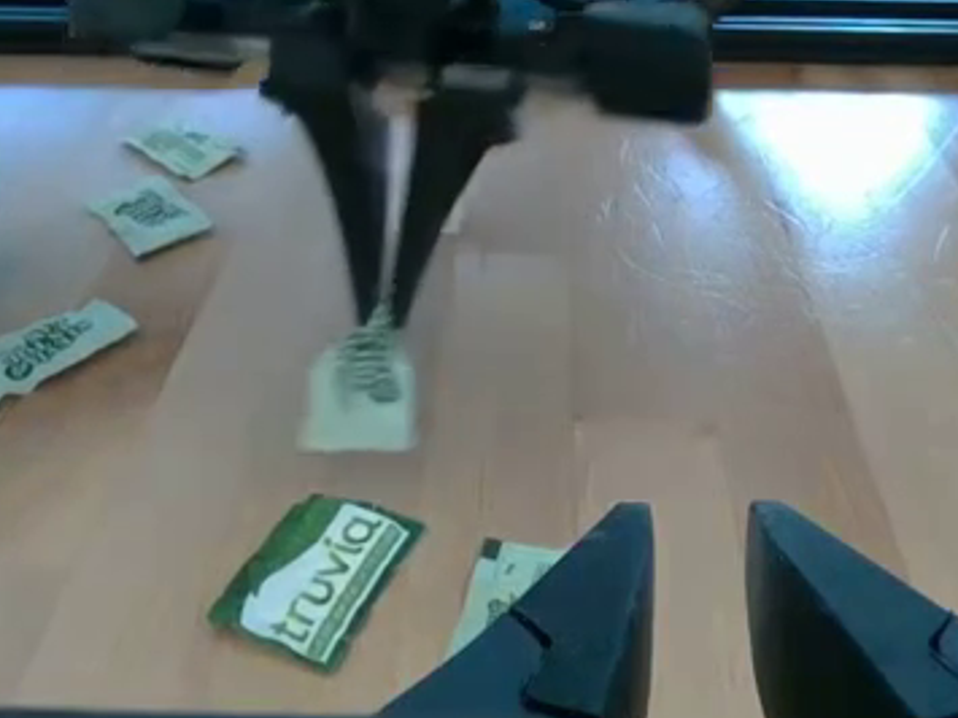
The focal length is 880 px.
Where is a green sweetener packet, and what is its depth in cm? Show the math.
Location: (298, 597)
Edges: (271, 641), (359, 503)
Apparent size = sqrt((359 - 271)^2 + (641 - 503)^2) = 164 px
True size ≈ 4.6 cm
Distance from the camera = focal length * true size / apparent size = 880 * 4.6 / 164 = 24.7 cm
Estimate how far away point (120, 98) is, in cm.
46.2
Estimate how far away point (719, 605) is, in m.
0.237
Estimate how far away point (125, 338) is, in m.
0.312
